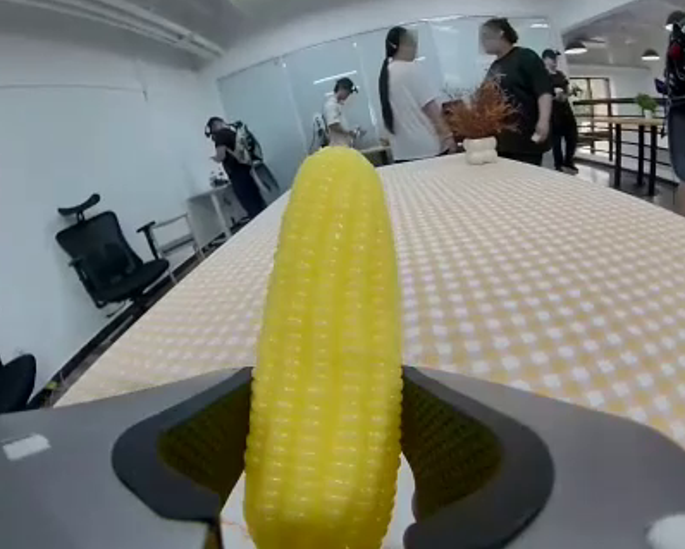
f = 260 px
From the viewpoint of this photo, the spot at pixel [522, 303] is 0.2 m away.
Seen from the camera, the spot at pixel [219, 124] lies further off than the spot at pixel [126, 226] by about 0.4 m.
Along the camera's viewing axis, the spot at pixel [129, 291] is 1.3 m out.
The spot at pixel [140, 195] has a depth from the camera of 2.0 m.
The Euclidean distance from the spot at pixel [126, 226] to the spot at pixel [140, 195] measures 0.4 m.
The camera depth at the spot at pixel [207, 295] is 0.3 m.
The distance from the camera to the spot at pixel [310, 78] is 2.9 m.
